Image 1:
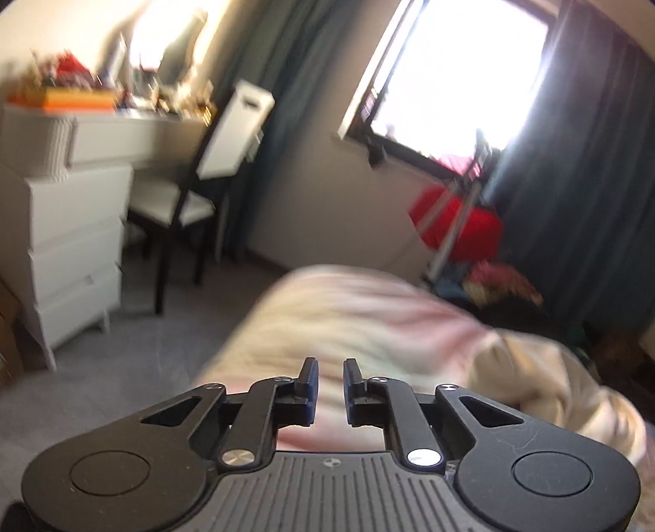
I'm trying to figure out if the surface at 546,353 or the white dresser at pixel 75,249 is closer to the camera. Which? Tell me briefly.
The surface at 546,353 is in front.

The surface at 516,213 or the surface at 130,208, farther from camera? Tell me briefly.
Farther: the surface at 516,213

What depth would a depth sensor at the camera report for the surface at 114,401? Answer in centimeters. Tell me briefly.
75.3 centimetres or so.

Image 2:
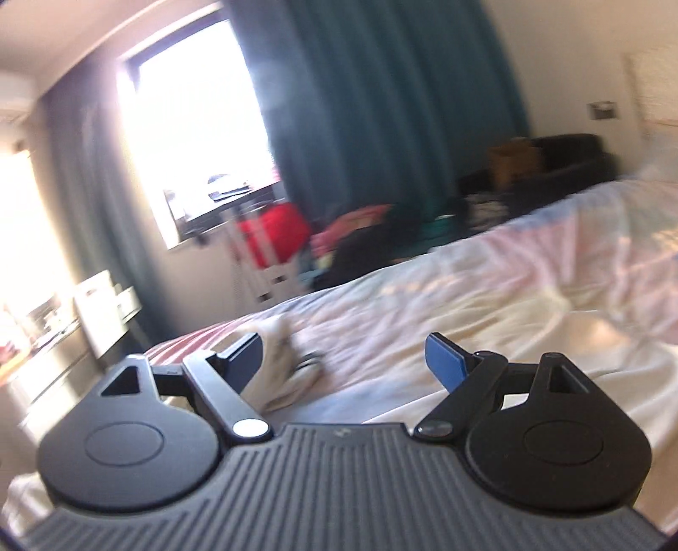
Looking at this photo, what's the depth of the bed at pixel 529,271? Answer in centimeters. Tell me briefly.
Close to 51.8 centimetres.

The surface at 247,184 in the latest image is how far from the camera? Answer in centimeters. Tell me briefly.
Roughly 143.8 centimetres.

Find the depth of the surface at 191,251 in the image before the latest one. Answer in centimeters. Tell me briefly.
Maybe 168.1 centimetres.

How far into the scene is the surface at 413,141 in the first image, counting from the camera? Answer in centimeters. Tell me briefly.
About 157.1 centimetres from the camera.

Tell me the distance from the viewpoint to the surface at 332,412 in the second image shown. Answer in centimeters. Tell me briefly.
The surface at 332,412 in the second image shown sits about 38.7 centimetres away.

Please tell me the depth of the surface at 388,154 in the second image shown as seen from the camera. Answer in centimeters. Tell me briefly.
The depth is 163.8 centimetres.

